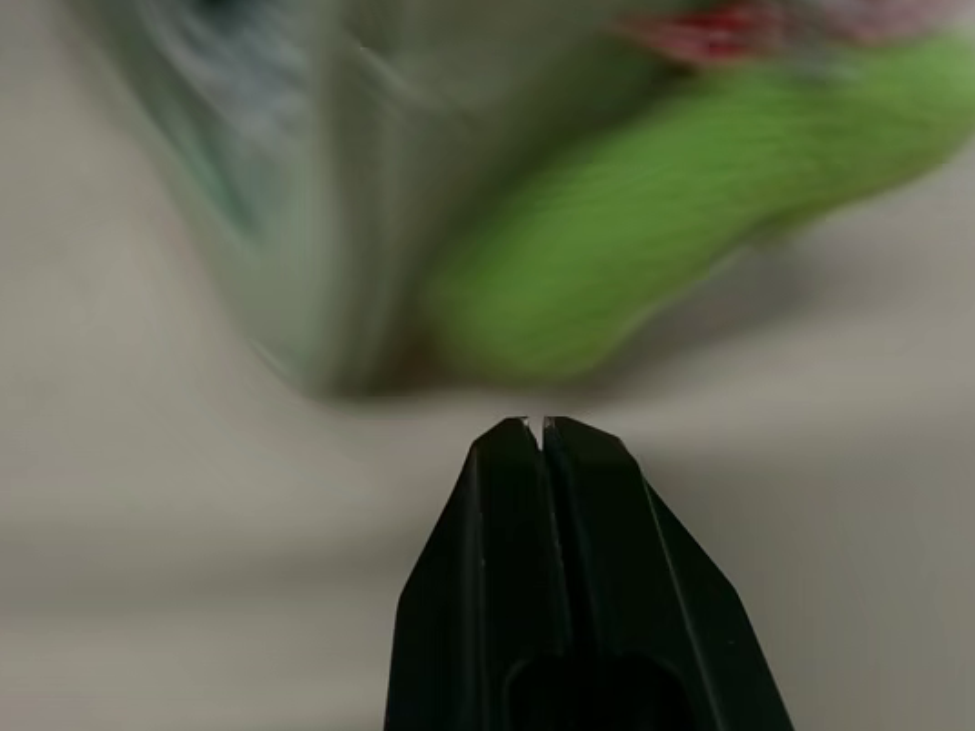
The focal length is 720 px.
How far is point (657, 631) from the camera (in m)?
0.060
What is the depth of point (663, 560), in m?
0.066
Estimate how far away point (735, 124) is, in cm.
8.7
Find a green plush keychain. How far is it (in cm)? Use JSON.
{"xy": [695, 204], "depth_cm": 8.9}
